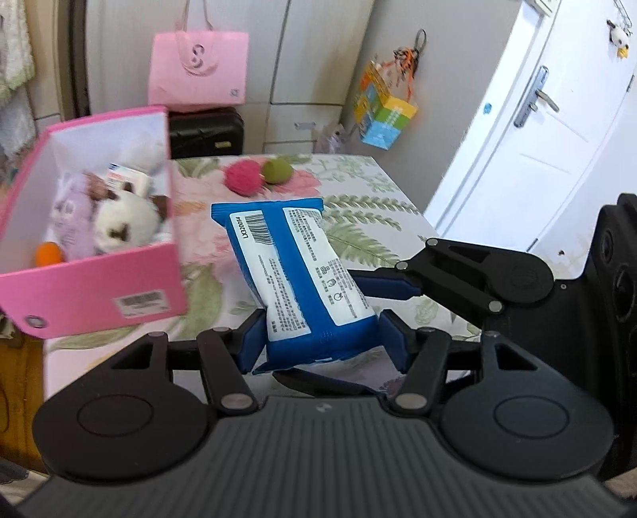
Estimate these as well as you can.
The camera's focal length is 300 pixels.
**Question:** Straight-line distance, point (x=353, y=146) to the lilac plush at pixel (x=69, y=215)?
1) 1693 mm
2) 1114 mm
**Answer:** 2

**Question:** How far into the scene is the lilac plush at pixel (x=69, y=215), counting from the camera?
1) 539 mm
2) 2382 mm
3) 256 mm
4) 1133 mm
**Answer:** 3

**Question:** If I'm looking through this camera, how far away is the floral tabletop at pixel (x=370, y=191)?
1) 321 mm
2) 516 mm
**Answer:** 2

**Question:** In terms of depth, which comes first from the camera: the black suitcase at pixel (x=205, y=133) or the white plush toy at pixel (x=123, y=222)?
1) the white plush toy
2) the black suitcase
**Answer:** 1

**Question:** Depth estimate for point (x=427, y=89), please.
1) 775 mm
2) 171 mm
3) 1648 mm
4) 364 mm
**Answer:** 1

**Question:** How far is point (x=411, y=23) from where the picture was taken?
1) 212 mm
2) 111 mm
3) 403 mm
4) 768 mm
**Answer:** 4

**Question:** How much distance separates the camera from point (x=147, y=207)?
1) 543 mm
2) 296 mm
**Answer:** 2

